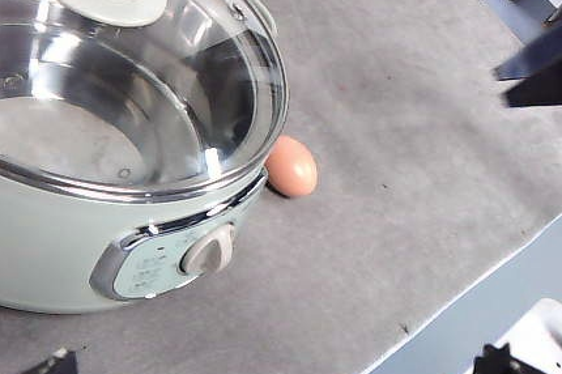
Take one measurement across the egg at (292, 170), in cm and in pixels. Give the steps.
Real size: about 4.7 cm
Endpoints: (280, 193), (305, 147)
Size in the image = sqrt((305 - 280)^2 + (193 - 147)^2) = 52 px
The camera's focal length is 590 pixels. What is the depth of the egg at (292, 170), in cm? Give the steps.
Distance from the camera = focal length * real size / size in the image = 590 * 4.7 / 52 = 53.3 cm
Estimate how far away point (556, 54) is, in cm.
38.0
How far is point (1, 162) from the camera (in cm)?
26.0
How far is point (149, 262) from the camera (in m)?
0.327
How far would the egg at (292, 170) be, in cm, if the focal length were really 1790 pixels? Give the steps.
Distance from the camera = focal length * real size / size in the image = 1790 * 4.7 / 52 = 161.8 cm
